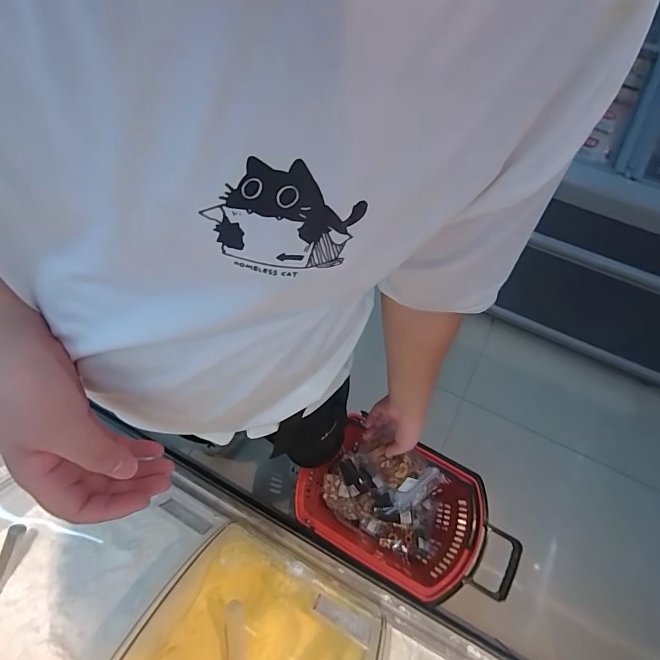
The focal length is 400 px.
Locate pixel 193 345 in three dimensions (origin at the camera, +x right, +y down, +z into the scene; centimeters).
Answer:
(-9.9, 1.1, 28.9)

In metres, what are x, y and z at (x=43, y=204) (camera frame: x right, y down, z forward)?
(-0.146, -0.064, 0.203)

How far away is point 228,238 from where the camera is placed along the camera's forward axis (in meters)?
0.20

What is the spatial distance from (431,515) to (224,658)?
697 mm

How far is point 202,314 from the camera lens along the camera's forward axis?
0.27 m

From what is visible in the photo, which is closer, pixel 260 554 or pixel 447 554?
pixel 260 554

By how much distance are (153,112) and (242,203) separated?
4.9cm

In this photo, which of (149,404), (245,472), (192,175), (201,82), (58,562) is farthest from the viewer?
(245,472)

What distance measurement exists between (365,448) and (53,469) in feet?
3.46

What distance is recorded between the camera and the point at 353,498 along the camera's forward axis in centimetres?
120.7

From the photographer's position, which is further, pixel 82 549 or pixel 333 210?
pixel 82 549

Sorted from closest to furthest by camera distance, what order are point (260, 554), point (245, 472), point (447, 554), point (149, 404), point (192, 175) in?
point (192, 175) < point (149, 404) < point (260, 554) < point (447, 554) < point (245, 472)

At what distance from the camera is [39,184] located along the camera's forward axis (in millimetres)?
190

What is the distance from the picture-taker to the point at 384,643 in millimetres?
598

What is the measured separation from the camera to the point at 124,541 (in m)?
0.64

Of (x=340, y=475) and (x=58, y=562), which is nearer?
(x=58, y=562)

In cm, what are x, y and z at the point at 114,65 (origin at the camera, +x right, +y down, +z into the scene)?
(-7.8, -9.6, 14.6)

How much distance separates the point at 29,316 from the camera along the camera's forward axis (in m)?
0.28

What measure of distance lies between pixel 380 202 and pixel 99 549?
2.311ft

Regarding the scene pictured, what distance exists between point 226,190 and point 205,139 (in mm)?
23

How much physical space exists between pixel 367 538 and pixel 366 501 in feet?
0.33

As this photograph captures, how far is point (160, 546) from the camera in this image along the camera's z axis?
2.141 feet

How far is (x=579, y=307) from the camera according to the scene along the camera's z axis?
1553mm
